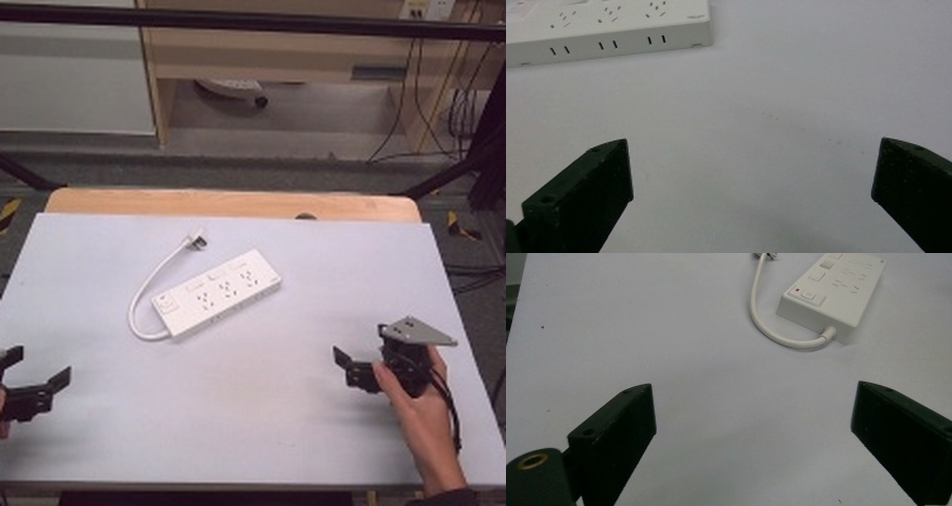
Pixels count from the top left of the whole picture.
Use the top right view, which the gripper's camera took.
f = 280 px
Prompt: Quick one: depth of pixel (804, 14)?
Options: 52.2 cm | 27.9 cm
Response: 27.9 cm

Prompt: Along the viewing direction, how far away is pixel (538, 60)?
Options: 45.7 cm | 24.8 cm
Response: 24.8 cm

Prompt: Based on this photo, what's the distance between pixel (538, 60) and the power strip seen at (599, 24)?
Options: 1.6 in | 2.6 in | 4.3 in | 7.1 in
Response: 2.6 in

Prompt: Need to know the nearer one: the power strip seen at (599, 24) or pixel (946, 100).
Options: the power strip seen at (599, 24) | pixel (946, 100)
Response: pixel (946, 100)

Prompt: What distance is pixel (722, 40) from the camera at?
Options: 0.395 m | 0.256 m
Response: 0.256 m

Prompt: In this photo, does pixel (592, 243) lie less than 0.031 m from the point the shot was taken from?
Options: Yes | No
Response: No

